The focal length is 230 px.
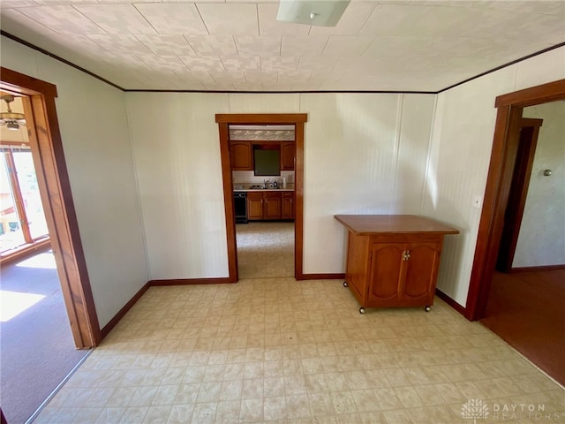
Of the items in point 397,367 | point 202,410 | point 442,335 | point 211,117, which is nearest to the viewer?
point 202,410

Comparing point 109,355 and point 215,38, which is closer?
point 215,38

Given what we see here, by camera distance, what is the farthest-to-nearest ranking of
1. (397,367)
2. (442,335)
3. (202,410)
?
(442,335)
(397,367)
(202,410)

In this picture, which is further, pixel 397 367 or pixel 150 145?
pixel 150 145

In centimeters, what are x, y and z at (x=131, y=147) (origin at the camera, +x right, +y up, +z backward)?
(-171, 72, -254)

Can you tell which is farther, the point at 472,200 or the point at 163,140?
the point at 163,140

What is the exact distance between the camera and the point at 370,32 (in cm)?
138

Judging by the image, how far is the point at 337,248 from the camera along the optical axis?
2951mm

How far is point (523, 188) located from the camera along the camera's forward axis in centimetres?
284

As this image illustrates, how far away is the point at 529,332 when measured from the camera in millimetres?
2031

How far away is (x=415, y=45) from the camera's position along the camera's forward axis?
1547mm

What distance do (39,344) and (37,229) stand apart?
3.70 metres

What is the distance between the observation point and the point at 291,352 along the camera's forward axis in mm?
1854

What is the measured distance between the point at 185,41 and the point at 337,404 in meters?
2.56

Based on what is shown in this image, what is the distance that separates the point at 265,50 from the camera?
5.32 ft

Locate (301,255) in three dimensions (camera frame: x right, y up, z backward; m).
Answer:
(0.25, -0.57, -2.95)

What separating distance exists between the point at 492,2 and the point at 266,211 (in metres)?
5.11

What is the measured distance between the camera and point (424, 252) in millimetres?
2189

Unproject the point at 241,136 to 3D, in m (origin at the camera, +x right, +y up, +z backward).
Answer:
(-1.06, 1.95, -5.81)

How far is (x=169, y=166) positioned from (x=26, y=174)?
3.76 meters

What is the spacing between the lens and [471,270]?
220cm

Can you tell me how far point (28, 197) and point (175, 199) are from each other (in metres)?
3.82

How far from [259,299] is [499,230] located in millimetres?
2430
